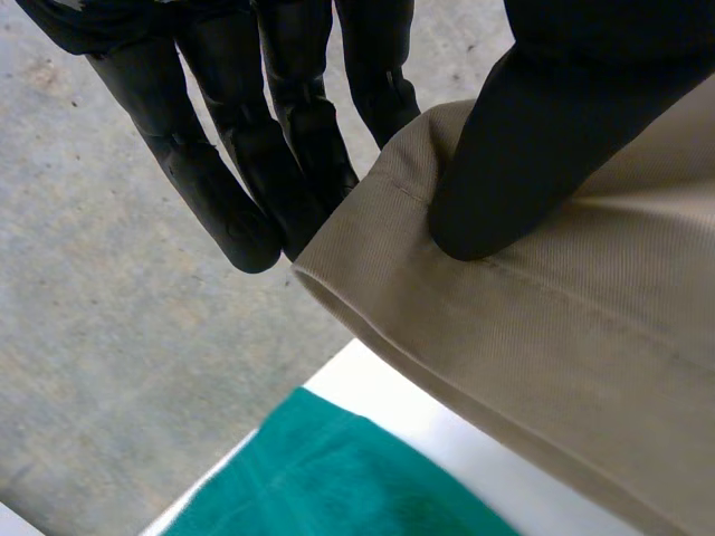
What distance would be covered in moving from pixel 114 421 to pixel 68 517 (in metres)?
0.12

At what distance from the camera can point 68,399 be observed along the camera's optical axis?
18.11 inches

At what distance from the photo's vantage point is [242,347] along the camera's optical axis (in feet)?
1.63

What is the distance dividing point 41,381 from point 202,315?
0.569 feet

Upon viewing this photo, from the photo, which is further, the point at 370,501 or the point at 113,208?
the point at 113,208

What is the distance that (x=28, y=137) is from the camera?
42.2cm

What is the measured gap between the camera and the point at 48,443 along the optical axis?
18.14 inches

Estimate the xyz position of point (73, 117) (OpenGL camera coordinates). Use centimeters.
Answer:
(-28.2, 15.2, -43.0)

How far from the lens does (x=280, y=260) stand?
0.50 m

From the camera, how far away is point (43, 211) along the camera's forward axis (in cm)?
43.3

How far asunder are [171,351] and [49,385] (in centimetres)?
12.5

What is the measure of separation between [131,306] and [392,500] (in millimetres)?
359

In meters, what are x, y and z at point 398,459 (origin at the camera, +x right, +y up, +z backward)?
(0.025, -0.117, -0.272)

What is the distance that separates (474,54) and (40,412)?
62.6 centimetres

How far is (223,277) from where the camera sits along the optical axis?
1.586ft

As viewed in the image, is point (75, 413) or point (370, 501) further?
point (75, 413)

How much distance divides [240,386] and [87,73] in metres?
0.36

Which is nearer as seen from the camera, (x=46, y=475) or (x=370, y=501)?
(x=370, y=501)

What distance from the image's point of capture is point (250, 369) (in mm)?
503

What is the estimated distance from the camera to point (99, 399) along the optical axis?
467 millimetres

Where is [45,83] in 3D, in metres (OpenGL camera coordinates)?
(-0.303, 0.183, -0.420)
